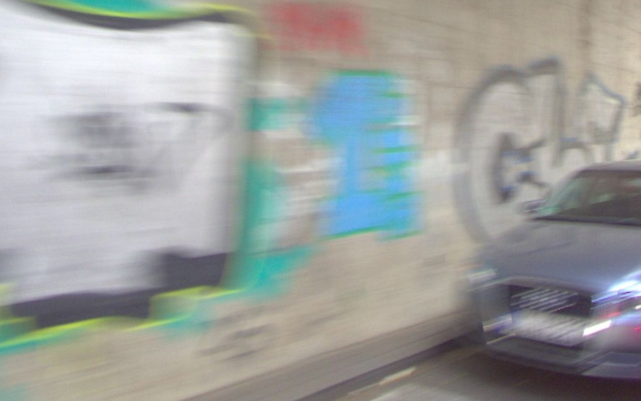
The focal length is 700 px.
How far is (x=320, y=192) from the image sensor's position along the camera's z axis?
4.75 metres

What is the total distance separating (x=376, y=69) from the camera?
16.9 ft

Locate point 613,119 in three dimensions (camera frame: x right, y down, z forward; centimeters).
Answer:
(377, -99, 876)

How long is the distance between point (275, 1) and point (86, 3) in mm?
1302

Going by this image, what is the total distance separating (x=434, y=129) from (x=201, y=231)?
2474 mm

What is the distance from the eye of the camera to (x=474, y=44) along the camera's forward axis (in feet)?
20.2

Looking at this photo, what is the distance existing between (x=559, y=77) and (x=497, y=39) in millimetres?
1400

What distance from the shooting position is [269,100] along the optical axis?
4.34 m

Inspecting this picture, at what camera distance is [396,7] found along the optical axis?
530cm

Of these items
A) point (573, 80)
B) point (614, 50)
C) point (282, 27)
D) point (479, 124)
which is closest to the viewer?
point (282, 27)

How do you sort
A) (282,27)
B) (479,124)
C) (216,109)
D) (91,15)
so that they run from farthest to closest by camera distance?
(479,124), (282,27), (216,109), (91,15)

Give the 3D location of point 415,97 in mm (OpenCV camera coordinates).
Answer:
(761, -797, 5515)

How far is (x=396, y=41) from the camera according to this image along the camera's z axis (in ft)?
17.4

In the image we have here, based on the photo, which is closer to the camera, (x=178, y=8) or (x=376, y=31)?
(x=178, y=8)

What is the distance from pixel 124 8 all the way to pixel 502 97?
4.10m

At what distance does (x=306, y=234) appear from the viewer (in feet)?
15.5

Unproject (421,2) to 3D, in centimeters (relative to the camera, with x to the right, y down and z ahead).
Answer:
(82, -155, 555)

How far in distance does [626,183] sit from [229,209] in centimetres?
361

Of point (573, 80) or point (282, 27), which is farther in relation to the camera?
point (573, 80)

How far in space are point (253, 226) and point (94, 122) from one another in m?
1.23

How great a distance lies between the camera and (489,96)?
6.43 metres

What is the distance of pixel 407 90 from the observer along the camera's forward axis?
5470 mm
